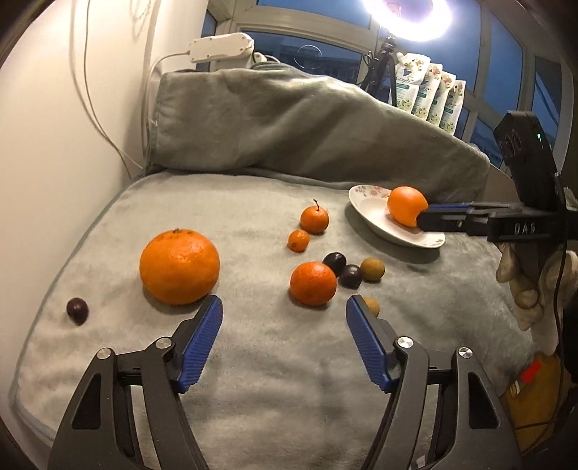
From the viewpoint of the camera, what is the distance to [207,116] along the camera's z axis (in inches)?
12.64

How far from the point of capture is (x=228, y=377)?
129 millimetres

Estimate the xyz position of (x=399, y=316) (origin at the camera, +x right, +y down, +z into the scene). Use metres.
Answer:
(0.115, 0.077, 0.192)

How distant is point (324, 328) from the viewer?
0.572ft

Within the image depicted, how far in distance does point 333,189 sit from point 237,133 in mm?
206

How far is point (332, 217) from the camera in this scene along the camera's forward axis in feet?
1.061

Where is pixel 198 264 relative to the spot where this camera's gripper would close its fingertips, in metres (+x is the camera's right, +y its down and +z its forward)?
(-0.064, -0.016, 0.027)

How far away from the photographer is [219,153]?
35.6 centimetres

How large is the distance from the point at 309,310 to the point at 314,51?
1.207 meters

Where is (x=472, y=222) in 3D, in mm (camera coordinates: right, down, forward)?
(140, -13, 121)

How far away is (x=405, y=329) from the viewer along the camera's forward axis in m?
0.178

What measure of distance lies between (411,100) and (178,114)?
583mm

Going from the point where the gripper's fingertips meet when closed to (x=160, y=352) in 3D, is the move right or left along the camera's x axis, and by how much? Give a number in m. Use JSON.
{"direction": "left", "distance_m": 0.047}

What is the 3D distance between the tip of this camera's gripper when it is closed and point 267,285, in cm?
7.6

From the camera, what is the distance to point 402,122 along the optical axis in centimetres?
34.5

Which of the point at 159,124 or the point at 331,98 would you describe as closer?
the point at 159,124

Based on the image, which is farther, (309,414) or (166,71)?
(166,71)

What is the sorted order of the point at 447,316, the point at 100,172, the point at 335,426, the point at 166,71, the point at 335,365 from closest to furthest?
the point at 335,426
the point at 335,365
the point at 447,316
the point at 100,172
the point at 166,71

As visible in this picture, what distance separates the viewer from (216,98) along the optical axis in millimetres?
308

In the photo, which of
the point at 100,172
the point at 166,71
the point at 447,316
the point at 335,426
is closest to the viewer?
the point at 335,426

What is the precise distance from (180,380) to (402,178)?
1.681 feet

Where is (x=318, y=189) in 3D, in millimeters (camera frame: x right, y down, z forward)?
(64, -94, 400)

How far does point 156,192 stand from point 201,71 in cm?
25.5

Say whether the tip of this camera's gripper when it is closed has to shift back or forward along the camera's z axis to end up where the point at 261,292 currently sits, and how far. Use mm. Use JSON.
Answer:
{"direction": "forward", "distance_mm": 66}

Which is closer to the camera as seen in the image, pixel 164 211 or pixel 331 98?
pixel 164 211

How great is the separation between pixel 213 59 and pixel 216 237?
329mm

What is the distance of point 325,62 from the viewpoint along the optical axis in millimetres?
859
